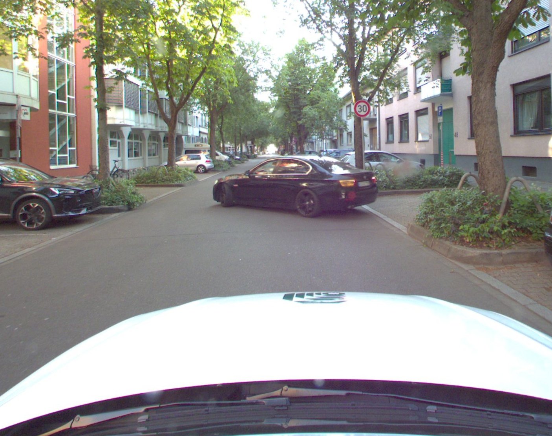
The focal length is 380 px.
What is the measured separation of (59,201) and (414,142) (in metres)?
20.2

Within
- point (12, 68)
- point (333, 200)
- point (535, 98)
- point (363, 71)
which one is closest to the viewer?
point (333, 200)

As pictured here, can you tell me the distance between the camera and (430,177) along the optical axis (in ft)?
41.8

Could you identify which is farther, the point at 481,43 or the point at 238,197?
the point at 238,197

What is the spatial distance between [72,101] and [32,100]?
6.45 m

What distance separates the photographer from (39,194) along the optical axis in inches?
344

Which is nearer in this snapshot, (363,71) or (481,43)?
(481,43)

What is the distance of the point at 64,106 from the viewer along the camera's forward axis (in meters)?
23.3

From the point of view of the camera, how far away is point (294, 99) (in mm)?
41071

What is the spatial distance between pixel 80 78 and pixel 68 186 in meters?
16.3

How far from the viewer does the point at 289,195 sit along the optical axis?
9.21 metres

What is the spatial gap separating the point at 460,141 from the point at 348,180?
38.6 ft

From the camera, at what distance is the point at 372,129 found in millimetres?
34390

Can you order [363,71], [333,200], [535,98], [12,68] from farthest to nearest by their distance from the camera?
1. [12,68]
2. [363,71]
3. [535,98]
4. [333,200]

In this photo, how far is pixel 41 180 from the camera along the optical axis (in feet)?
30.6

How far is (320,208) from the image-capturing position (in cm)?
884

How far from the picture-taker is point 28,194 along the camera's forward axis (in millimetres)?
8675

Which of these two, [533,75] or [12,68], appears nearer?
[533,75]

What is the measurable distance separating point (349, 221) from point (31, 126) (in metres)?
16.6

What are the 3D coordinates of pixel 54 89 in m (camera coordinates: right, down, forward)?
(-11.28, -6.58, 19.82)

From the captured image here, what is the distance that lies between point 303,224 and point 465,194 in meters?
3.26

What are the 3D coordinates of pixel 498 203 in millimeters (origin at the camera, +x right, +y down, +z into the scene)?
(3334, -202, 5469)

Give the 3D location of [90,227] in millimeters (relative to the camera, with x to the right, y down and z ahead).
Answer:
(-4077, 139, 9072)
